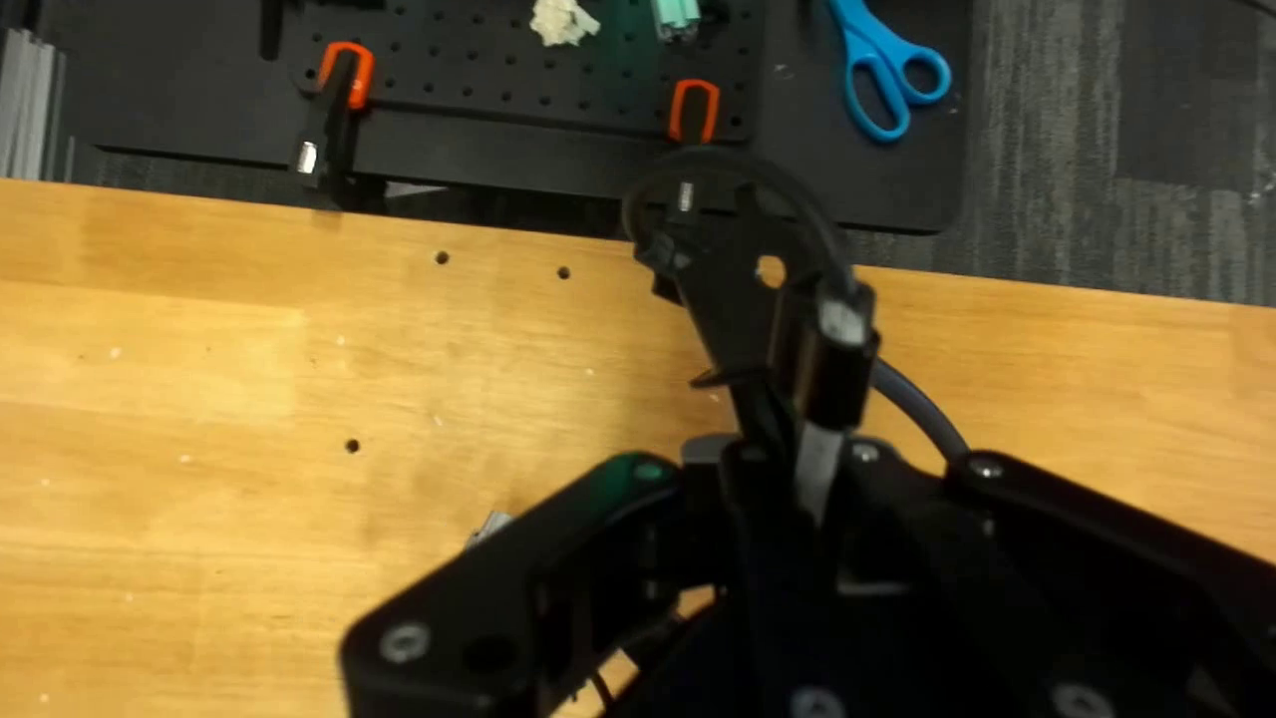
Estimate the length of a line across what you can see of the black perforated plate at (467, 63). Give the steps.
True span ≈ 31.3 cm
Edge pixels: (290, 70), (758, 70)
Apparent span = 758 - 290 = 468 px
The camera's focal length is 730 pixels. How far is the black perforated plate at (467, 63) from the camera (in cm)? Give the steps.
Depth = focal length × true span / apparent span = 730 × 31.3 / 468 = 48.8 cm
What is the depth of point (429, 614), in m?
0.088
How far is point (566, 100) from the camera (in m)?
0.488
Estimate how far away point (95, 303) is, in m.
0.484
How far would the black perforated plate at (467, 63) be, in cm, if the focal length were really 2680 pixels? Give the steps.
Depth = focal length × true span / apparent span = 2680 × 31.3 / 468 = 179.2 cm
